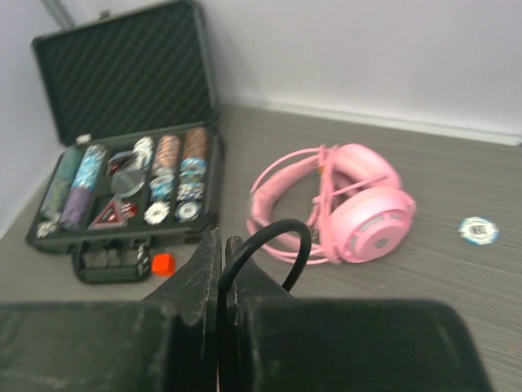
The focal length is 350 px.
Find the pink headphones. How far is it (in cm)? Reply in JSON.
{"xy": [363, 229], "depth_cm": 40.8}
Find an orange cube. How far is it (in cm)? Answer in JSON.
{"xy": [164, 260], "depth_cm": 53.1}
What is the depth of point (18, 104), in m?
0.735
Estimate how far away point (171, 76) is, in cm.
62.4
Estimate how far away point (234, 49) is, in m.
0.643
